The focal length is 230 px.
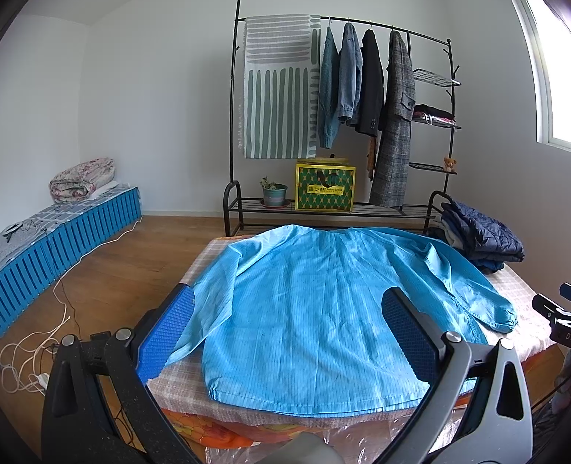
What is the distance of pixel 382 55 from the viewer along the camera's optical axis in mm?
1115

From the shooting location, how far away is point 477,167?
1.214m

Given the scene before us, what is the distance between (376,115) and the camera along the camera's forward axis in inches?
36.38

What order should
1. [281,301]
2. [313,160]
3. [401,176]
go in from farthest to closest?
[313,160] > [401,176] > [281,301]

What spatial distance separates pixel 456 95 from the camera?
3.998 ft

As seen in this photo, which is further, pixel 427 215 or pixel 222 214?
pixel 222 214

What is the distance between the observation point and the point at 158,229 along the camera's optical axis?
161.9 centimetres

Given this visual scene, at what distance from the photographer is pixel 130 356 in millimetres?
58

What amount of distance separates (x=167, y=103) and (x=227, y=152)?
702mm

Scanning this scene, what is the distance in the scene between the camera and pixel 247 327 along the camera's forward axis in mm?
430

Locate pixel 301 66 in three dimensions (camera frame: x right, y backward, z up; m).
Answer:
(0.087, -1.019, 0.913)

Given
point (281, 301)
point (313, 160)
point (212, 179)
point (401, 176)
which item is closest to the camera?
point (281, 301)

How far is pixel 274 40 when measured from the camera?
0.955m

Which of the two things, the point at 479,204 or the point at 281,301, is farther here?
the point at 479,204

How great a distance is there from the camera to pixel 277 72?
1046 millimetres

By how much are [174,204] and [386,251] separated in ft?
5.796

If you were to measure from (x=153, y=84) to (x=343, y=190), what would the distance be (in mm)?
1770

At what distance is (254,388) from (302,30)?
5.016ft

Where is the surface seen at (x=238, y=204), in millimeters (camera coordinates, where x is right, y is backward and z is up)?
(-318, -1510, 185)

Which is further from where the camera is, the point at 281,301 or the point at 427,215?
the point at 427,215

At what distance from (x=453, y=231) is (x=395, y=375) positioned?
56.2cm

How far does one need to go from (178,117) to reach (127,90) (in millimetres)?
689

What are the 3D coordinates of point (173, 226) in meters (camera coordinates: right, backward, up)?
(-0.895, -1.673, 0.038)
